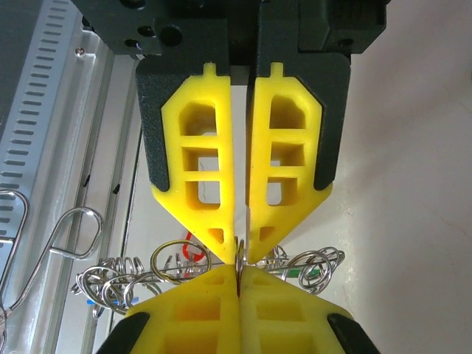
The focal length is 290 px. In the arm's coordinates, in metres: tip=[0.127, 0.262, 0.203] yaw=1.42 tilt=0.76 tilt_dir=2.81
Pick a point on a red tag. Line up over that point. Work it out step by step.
Red tag: pixel (193, 253)
Going straight down, the gripper lands at: (203, 267)
Gap right in the picture ≈ -0.010 m
Gap up in the picture ≈ 0.014 m
Picture right, in the arm's axes = (cos(yaw), sin(yaw)) = (cos(1.42), sin(1.42)) = (0.150, 0.989)
Picture up, in the arm's axes = (-sin(yaw), cos(yaw)) = (-0.989, 0.150)
Move = gap right · picture right + gap up · picture up = -0.010 · (0.150, 0.989) + 0.014 · (-0.989, 0.150) = (-0.015, -0.008) m
New position = tip + move = (0.127, 0.262) + (-0.015, -0.008) = (0.112, 0.254) m
Length of the move = √((-0.015)² + (-0.008)²) = 0.017 m
Already lined up (within 0.02 m)? 0.017 < 0.02, so yes
